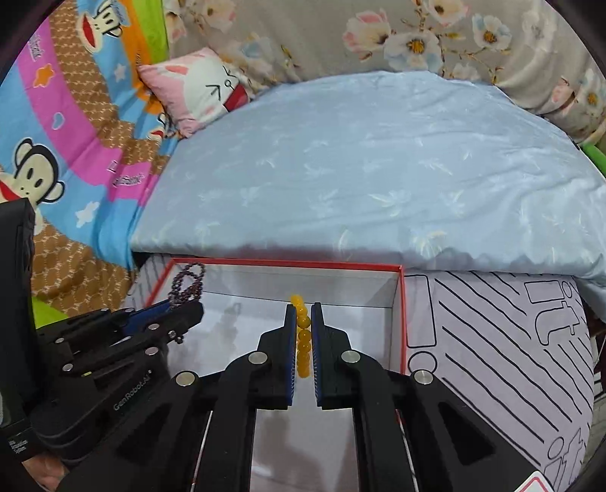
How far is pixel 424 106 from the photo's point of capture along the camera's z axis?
1.484 ft

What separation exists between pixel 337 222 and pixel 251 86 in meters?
0.888

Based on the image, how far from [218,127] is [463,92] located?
0.798 meters

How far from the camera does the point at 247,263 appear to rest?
0.202 metres

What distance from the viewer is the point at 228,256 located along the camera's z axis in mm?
264

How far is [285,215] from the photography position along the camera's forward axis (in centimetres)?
27.3

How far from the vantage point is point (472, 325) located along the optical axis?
0.171 meters

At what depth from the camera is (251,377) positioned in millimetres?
65

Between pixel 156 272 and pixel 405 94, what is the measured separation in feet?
2.478

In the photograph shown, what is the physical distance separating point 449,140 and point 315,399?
436mm

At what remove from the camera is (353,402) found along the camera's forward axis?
0.204 ft

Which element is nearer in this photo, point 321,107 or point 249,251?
point 249,251

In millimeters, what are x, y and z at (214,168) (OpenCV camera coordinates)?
(-172, -164, 403)

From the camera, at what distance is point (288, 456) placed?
139 mm

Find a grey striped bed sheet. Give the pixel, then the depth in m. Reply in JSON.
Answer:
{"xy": [492, 341], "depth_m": 0.154}

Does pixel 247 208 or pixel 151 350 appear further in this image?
pixel 247 208

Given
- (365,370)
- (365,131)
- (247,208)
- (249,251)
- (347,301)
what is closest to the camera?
(365,370)

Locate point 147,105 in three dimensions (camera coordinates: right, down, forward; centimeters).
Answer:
(-51.4, -48.8, 52.1)

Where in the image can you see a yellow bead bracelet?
(302, 341)
